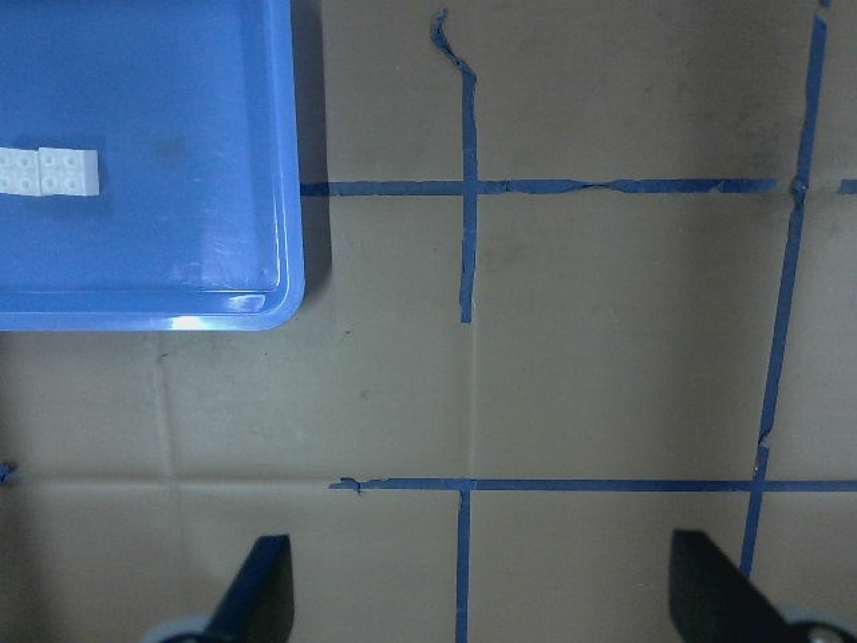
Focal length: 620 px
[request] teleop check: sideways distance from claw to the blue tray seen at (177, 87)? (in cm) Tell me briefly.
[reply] About 19.4 centimetres to the left.
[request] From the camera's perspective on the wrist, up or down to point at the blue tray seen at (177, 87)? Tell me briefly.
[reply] Up, in the camera frame.
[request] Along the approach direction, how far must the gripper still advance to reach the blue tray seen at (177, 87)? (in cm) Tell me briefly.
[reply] Around 30.0 centimetres forward.
